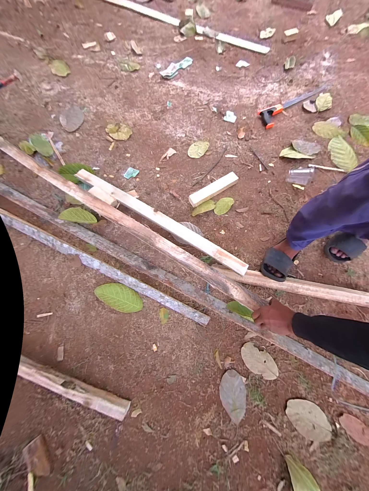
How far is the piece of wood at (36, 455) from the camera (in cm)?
62.6
